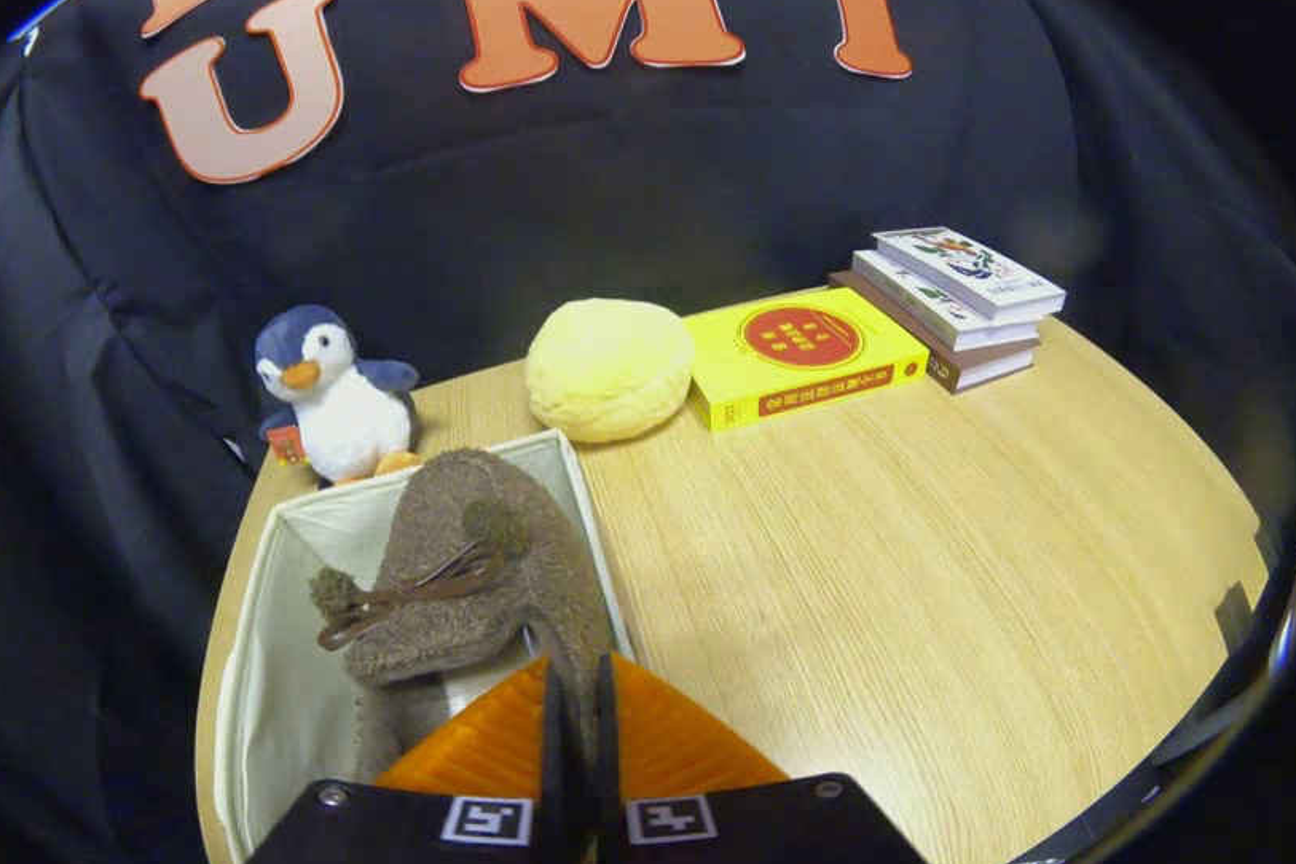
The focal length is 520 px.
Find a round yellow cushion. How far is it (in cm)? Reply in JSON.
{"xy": [611, 367], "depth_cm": 44.7}
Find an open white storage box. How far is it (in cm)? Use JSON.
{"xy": [274, 651], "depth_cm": 22.5}
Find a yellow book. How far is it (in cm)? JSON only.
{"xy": [802, 354], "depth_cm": 50.8}
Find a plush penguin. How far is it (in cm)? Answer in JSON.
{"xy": [338, 396], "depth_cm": 47.9}
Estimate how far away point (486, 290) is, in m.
0.675
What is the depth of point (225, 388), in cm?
74.2
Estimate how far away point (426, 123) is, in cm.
49.7
